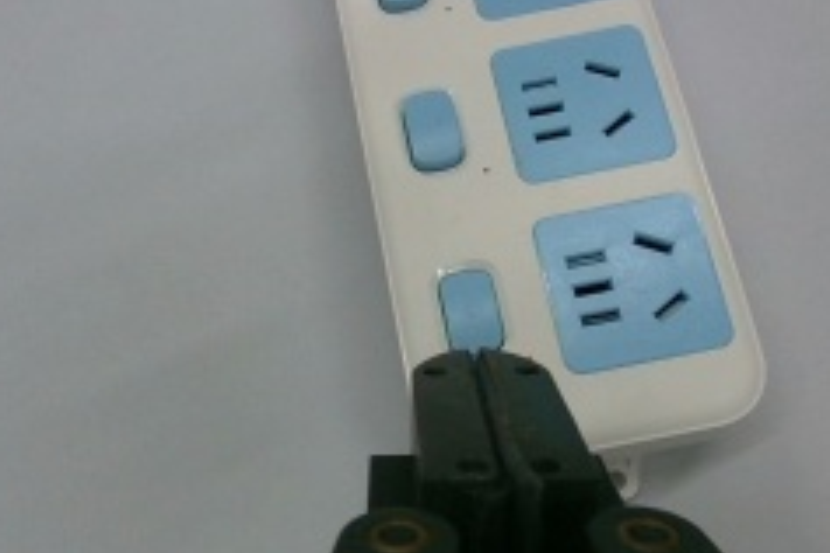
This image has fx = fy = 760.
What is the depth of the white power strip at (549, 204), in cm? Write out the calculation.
Physical size: about 6.8 cm
Edges: (384, 236), (704, 176)
Apparent size = sqrt((704 - 384)^2 + (236 - 176)^2) = 326 px
Distance from the camera = focal length * physical size / apparent size = 760 * 6.8 / 326 = 15.9 cm
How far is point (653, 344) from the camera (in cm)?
15.0
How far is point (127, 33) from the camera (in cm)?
21.4
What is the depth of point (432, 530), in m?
0.07
